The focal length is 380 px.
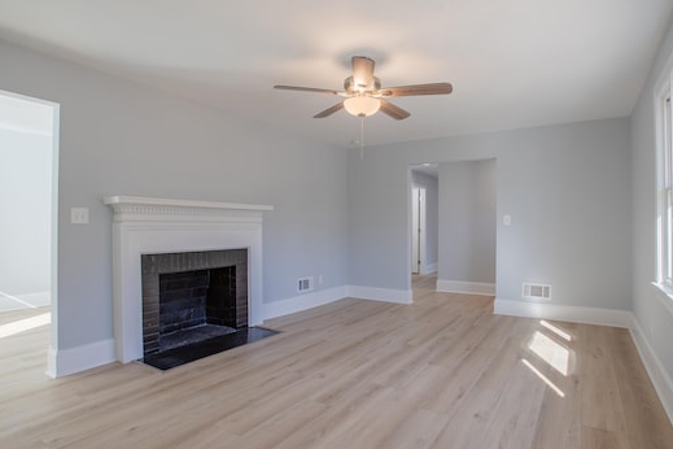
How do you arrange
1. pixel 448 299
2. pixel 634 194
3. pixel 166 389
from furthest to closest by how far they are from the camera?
pixel 448 299, pixel 634 194, pixel 166 389

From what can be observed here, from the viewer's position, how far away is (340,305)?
17.6ft

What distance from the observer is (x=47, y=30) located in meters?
2.54

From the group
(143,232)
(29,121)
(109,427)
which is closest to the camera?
(109,427)

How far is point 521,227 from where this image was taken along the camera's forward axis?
15.6 ft

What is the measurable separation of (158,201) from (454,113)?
3149 mm

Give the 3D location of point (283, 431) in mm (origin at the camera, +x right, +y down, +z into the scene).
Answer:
(-296, 1157, 2092)

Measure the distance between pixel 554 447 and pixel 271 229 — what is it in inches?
144

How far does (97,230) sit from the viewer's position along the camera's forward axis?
3141 millimetres

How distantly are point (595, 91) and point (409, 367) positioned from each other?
3040 millimetres

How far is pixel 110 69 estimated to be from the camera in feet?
10.3

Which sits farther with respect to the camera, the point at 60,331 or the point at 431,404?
the point at 60,331

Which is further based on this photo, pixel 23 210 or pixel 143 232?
pixel 23 210

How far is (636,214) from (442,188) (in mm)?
3220

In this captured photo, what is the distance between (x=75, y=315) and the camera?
300 centimetres

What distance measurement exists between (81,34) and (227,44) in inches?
37.4

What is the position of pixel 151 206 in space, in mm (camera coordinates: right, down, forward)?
(-1612, -149, 3322)

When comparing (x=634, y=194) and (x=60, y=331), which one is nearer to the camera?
(x=60, y=331)

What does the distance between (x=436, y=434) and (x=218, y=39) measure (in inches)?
111

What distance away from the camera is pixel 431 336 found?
387cm

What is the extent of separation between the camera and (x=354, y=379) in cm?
279

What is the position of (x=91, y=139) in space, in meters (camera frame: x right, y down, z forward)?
(-1.99, -0.69, 3.12)

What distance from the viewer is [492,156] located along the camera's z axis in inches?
195
